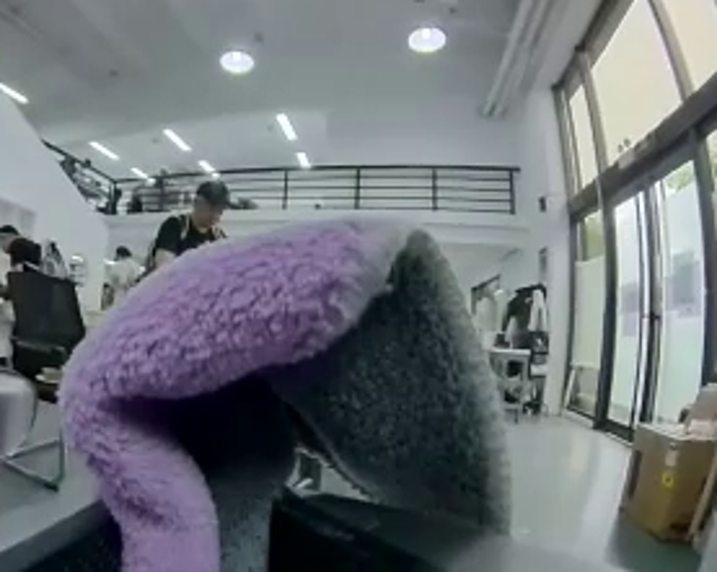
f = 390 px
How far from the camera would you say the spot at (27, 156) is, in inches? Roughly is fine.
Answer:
Somewhere near 124in.
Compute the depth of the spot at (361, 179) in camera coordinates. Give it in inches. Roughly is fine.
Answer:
Depth: 237in.
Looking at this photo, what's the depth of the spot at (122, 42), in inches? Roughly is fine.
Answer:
Close to 163in.
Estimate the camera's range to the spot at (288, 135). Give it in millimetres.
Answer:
I'd estimate 6045mm.
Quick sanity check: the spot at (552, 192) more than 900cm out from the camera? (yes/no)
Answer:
No.
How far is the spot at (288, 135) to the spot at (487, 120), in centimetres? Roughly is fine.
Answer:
They're about 303cm apart.
